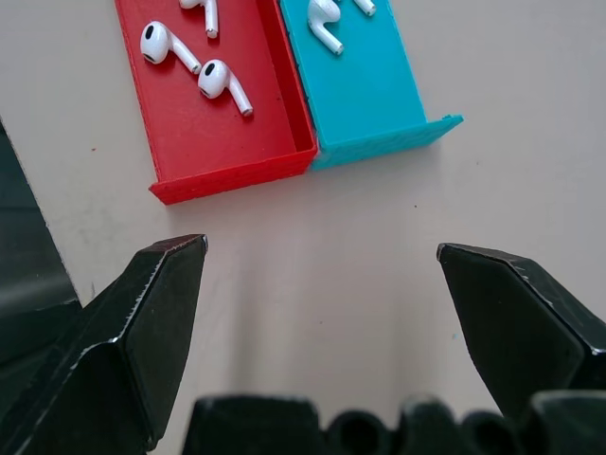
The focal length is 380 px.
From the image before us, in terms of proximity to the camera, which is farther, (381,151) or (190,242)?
(381,151)

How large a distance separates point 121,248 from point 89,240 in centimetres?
1.5

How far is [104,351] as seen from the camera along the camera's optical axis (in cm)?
5.6

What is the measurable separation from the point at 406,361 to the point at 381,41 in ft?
0.557

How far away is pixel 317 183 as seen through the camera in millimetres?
191

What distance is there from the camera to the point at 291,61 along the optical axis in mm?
167

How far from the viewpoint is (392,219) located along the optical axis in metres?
0.193

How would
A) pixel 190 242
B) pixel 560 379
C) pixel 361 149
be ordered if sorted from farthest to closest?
pixel 361 149 > pixel 190 242 > pixel 560 379

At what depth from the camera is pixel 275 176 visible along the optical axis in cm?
18.2

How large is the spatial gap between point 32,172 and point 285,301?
0.131 meters

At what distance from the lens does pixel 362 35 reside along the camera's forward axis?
0.206 meters

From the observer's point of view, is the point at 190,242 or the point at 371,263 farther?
the point at 371,263

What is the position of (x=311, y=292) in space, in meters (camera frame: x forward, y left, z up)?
(0.182, -0.006, -0.032)

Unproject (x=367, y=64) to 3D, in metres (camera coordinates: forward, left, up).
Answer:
(0.203, -0.037, 0.088)

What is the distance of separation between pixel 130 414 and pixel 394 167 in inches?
6.64

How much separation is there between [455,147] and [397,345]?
11.0 centimetres

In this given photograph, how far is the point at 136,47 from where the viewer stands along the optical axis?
0.185 meters

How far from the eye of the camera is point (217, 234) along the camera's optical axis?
180mm

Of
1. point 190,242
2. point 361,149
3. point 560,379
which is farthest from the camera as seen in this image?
point 361,149

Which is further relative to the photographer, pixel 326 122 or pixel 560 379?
pixel 326 122

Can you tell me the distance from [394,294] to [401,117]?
93mm

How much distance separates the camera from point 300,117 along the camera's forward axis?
0.563ft

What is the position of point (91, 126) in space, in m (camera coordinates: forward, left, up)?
(0.179, 0.099, 0.048)
